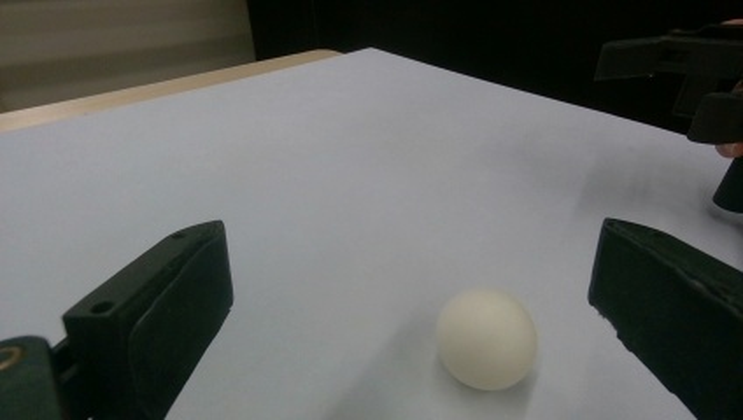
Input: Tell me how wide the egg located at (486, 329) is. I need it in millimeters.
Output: I'd say 39 millimeters.
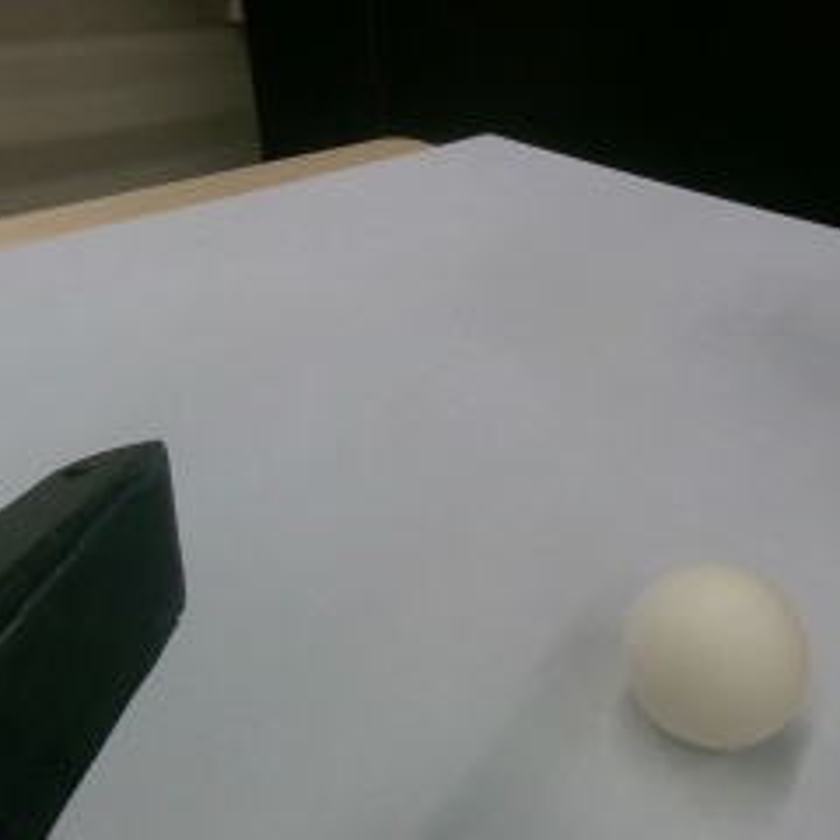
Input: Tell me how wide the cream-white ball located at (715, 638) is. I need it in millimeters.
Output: I'd say 38 millimeters.
